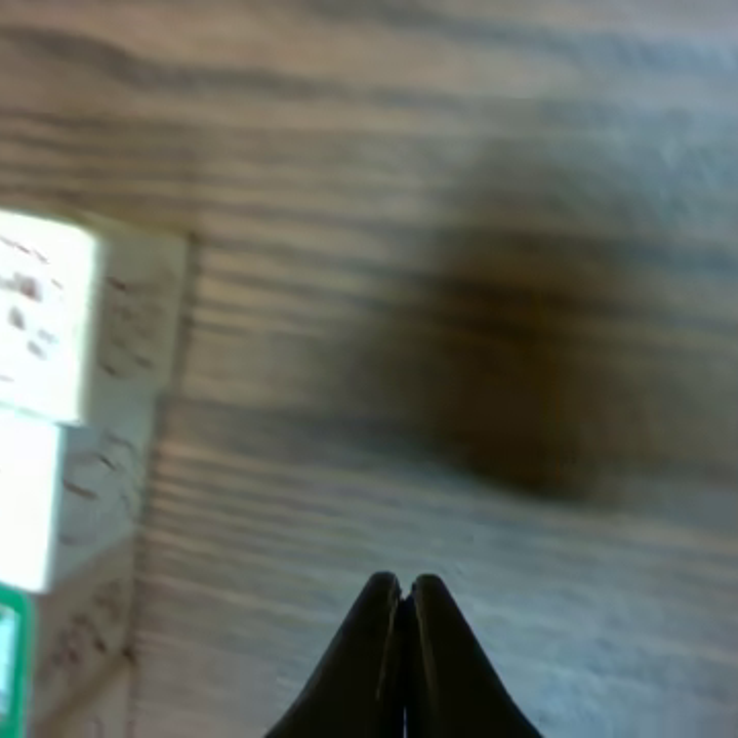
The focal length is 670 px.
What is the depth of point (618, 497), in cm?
11.5
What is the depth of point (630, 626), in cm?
11.8
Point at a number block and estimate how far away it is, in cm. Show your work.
Position in the image: (50, 290)
Edges: (35, 410), (58, 217)
Span in the image = √((58 - 35)² + (410 - 217)²) = 194 px
True span ≈ 3.0 cm
Distance from the camera = focal length × true span / span in the image = 670 × 3.0 / 194 = 10.4 cm
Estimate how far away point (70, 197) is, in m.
0.130
